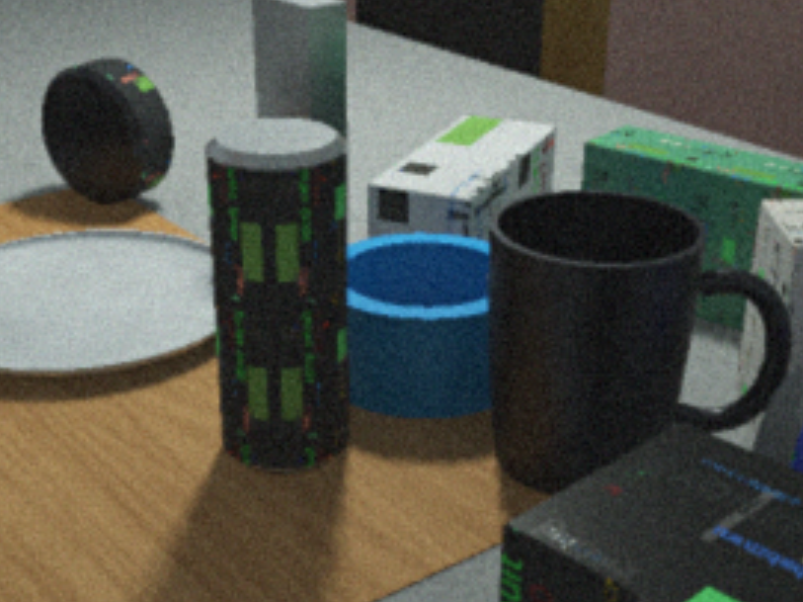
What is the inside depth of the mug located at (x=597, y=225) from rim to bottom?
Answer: approx. 9.6 cm
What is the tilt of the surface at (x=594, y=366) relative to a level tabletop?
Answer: approx. 88°
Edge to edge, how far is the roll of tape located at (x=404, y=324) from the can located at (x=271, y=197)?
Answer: approx. 1.8 cm
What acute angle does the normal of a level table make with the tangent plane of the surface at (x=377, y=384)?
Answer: approx. 0°
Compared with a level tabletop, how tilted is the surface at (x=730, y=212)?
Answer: approx. 90°
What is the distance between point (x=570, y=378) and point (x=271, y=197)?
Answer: approx. 12.8 cm
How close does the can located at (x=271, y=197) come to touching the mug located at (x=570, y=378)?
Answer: approx. 5.4 cm
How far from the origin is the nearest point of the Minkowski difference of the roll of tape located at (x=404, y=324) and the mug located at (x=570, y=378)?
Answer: approx. 1.3 cm
